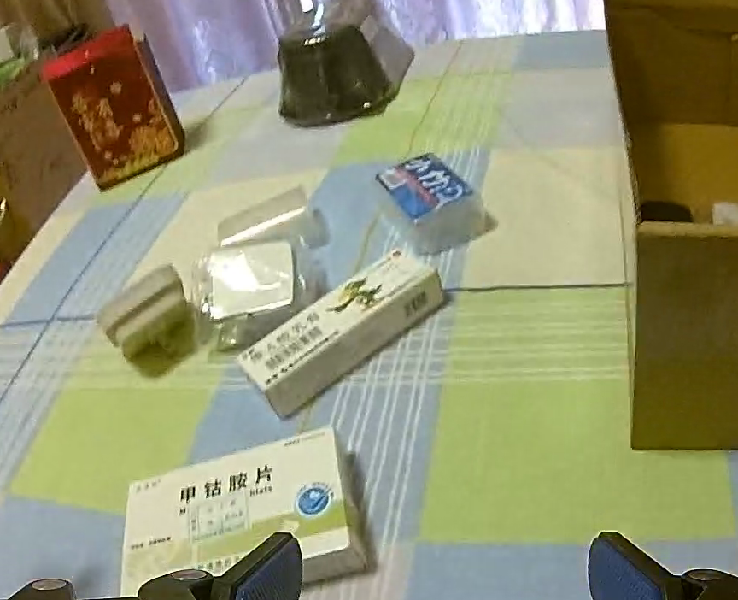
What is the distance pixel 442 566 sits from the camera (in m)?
0.266

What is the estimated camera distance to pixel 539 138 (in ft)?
1.704

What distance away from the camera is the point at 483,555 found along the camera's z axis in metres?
0.264

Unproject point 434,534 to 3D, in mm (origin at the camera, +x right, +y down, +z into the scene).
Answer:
(29, 108, 280)

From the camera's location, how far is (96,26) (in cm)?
168.5

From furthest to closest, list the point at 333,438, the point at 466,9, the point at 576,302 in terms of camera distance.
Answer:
the point at 466,9 > the point at 576,302 > the point at 333,438

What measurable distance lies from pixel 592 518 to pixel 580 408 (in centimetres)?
6.4

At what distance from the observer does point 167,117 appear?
2.143 feet

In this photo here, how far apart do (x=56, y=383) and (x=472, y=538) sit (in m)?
0.344

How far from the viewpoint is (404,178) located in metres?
0.462

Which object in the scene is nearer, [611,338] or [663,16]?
[611,338]

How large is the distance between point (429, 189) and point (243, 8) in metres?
1.400

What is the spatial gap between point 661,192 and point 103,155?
1.831 feet

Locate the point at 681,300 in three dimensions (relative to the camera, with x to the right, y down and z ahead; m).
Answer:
(0.114, -0.002, 0.216)

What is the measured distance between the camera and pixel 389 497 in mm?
301

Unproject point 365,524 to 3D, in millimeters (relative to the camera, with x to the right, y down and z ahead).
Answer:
(-3, 107, 294)

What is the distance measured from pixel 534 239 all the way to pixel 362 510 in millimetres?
220

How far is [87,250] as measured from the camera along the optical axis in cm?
59.4

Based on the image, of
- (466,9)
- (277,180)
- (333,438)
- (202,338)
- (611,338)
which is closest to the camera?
(333,438)

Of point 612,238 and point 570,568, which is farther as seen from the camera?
point 612,238

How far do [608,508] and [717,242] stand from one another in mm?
135

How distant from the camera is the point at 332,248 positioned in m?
0.474
